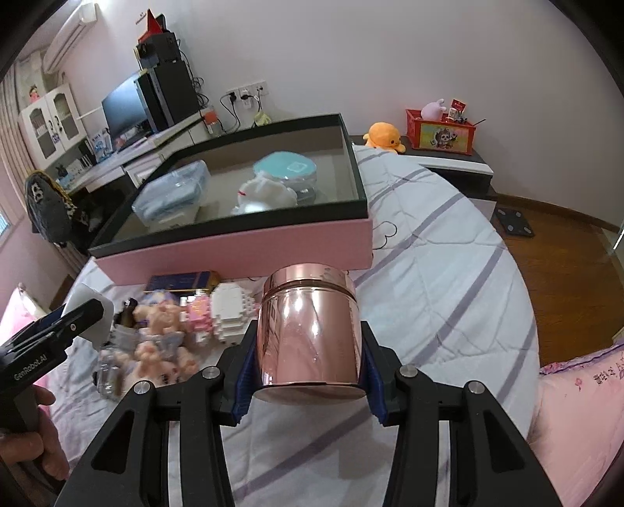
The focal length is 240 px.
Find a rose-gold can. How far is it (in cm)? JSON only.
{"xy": [308, 323], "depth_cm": 8.8}
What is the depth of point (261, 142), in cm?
31.9
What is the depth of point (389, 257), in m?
0.178
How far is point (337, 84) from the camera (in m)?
0.966
